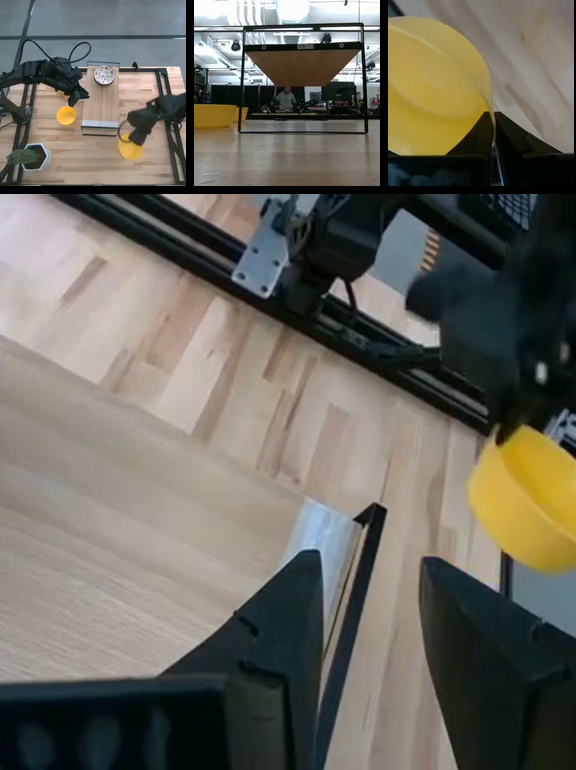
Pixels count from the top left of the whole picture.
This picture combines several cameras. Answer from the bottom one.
Q1. Is the raised wooden board at x=8, y=563 found on the right side of the jaws from the camera's view?
(a) No
(b) Yes
A1. a

Q2. Looking down the gripper's axis, how far ahead of the tips is the raised wooden board at x=8, y=563?
(a) 67 centimetres
(b) 15 centimetres
(c) 7 centimetres
(d) 32 centimetres
A2. b

